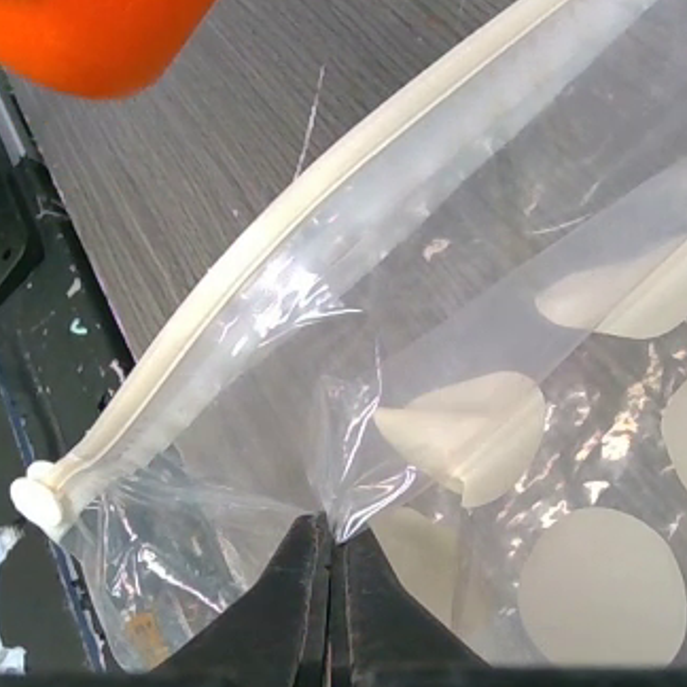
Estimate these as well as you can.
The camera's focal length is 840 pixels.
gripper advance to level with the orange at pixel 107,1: 7 cm
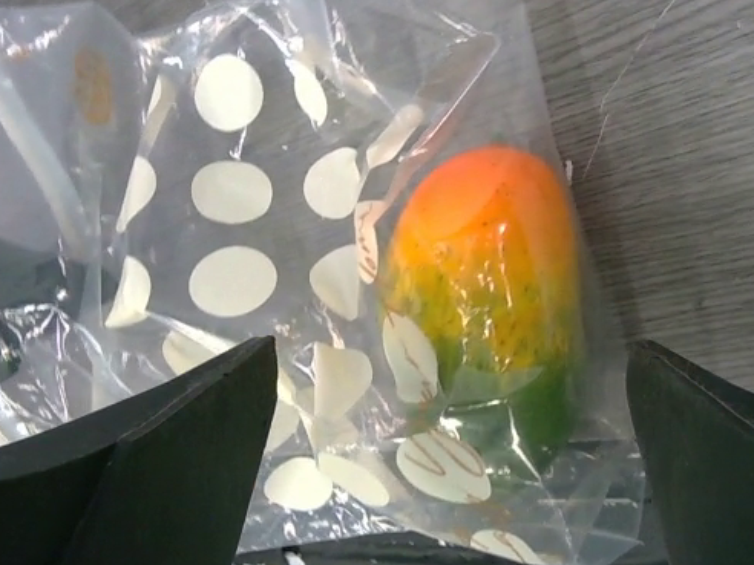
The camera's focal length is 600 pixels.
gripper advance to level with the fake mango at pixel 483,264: 3 cm
